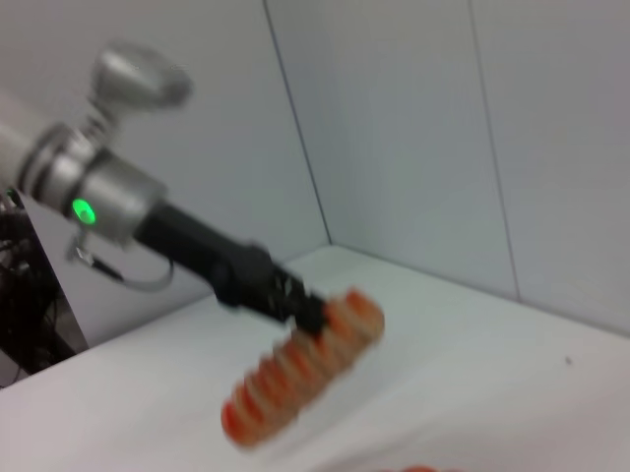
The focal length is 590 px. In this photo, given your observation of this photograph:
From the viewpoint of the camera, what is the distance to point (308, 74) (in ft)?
2.789

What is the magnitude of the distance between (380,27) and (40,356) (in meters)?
1.570

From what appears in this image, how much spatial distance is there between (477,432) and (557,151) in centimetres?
24.1

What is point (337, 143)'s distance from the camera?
0.854 m

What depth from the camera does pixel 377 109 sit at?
2.381 ft

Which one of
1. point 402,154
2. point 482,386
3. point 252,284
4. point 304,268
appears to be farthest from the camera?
point 304,268

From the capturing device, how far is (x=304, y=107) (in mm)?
900

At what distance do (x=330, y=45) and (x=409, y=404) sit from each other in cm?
46.7

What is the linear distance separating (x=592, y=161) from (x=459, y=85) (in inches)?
6.17

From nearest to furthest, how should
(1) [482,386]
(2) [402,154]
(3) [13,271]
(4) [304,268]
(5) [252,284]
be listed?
1. (5) [252,284]
2. (1) [482,386]
3. (2) [402,154]
4. (4) [304,268]
5. (3) [13,271]

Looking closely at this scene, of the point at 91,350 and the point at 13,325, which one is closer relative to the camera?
the point at 91,350

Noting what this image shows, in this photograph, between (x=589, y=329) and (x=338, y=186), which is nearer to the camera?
(x=589, y=329)

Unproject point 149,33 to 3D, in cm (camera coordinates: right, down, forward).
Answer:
(-23.8, -28.2, 83.1)

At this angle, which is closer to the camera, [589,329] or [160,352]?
[589,329]

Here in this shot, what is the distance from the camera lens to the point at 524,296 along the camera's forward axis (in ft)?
2.047

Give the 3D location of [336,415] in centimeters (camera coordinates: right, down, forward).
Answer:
(1.3, 16.0, 53.7)

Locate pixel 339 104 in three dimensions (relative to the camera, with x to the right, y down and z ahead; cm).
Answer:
(2.4, -18.0, 80.6)

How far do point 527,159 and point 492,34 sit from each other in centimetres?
11.4

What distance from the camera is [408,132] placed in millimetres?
690

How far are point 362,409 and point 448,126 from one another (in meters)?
0.298

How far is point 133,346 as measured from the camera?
2.717 ft

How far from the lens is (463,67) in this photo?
0.568 meters

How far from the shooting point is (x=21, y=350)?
5.786 feet
